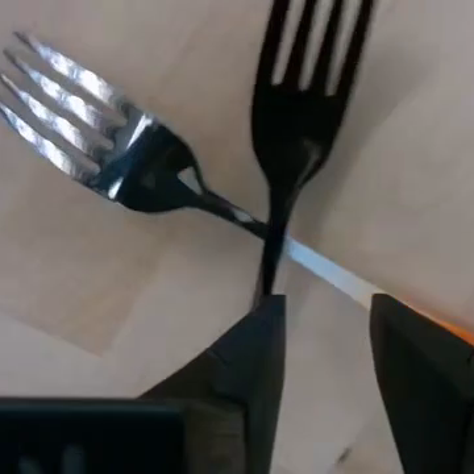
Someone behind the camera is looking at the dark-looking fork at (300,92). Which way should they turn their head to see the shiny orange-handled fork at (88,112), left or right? Left
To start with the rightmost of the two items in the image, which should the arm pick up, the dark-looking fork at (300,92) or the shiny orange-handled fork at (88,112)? The dark-looking fork
